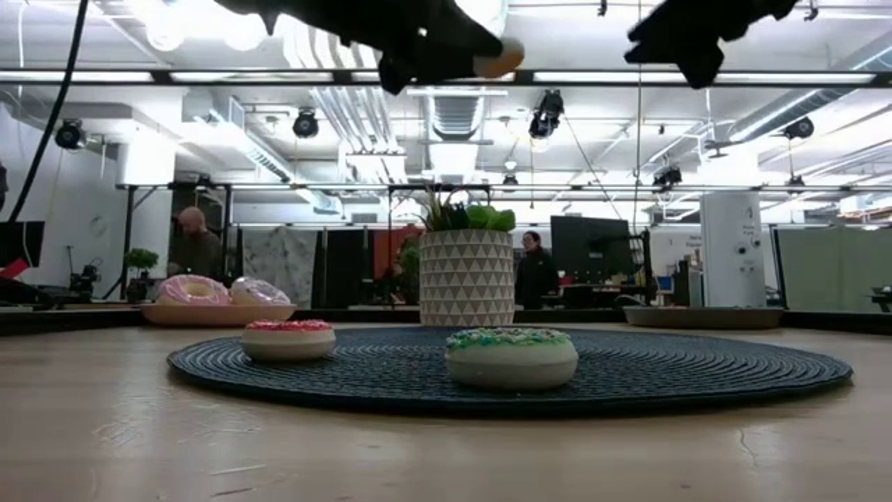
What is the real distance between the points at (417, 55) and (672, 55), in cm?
24.9
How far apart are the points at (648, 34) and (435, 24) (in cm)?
19.4
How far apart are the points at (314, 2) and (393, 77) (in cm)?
10.8
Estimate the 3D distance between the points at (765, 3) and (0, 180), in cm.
70.2
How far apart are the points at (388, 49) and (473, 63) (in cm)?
8.7
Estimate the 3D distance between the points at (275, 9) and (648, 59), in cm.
35.3
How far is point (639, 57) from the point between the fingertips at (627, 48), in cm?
1.8
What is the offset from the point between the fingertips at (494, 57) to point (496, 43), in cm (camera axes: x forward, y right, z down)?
-2.4, 0.0, -0.3
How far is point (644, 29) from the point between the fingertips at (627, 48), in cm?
2.4
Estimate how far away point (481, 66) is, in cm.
45.4
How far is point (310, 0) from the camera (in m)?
0.391
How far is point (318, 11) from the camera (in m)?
0.398
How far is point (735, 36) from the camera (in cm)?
43.0
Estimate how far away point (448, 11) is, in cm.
39.7
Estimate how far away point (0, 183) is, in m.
0.410
